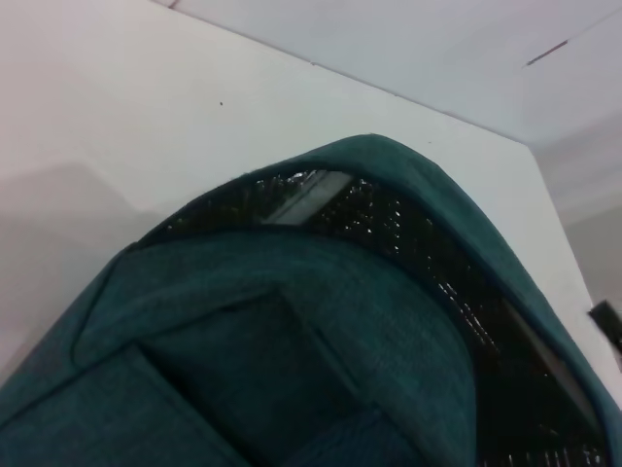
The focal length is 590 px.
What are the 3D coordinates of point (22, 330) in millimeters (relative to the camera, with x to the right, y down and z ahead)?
(-123, 41, 261)

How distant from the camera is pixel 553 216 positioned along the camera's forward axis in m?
0.85

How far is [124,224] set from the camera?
32.0 cm

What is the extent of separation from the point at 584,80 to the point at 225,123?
1.561ft

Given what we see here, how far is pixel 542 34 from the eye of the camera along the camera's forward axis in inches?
22.07

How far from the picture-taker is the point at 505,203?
0.74m

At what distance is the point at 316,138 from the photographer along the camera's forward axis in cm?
48.6

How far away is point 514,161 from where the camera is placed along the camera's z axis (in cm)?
81.3

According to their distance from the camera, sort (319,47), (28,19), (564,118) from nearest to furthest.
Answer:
(28,19)
(319,47)
(564,118)

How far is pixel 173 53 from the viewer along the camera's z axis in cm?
39.5

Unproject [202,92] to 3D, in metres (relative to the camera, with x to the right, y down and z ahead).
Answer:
(-0.069, -0.097, 0.403)

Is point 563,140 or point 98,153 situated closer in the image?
point 98,153

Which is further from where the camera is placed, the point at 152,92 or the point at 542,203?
the point at 542,203

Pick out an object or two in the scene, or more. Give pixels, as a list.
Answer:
- bag (293,370)

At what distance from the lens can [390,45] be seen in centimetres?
51.8

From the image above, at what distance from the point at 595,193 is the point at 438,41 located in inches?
34.67

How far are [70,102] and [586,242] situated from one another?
1.49 metres
